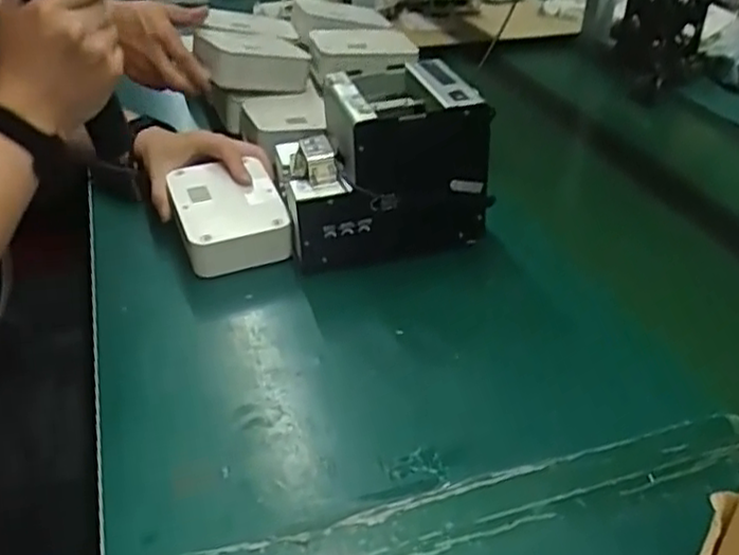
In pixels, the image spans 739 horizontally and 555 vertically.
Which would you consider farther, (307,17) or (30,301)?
(307,17)

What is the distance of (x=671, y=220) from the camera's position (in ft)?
4.91

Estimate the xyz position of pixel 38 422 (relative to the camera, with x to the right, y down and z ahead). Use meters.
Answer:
(-0.314, 0.137, 0.702)

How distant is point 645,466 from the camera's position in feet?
1.63

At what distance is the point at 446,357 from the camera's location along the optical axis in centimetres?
59.4

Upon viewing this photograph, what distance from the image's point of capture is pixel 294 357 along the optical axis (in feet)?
1.96

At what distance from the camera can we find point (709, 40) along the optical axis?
117.3 cm

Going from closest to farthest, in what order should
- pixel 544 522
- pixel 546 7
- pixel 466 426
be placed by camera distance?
pixel 544 522 < pixel 466 426 < pixel 546 7

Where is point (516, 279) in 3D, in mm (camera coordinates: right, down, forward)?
(128, 1, 648)

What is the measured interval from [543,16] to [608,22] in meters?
0.12

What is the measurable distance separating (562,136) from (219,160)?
29.72 inches

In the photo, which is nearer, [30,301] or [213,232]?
[213,232]

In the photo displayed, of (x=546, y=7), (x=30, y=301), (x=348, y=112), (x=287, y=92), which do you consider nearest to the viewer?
(x=348, y=112)

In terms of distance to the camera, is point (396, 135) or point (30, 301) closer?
point (396, 135)

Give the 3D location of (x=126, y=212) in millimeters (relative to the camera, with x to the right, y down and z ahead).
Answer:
(-256, -69, 782)

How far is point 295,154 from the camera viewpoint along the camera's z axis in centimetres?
70.3

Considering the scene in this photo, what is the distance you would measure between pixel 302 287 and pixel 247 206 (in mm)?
94

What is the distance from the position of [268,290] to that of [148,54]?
1.157 feet

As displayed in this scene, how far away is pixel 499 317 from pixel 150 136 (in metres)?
0.42

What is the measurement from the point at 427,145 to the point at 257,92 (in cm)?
33.3

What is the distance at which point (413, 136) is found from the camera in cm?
64.0

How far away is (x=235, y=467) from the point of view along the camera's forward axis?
1.661 ft

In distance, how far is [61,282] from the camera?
784mm
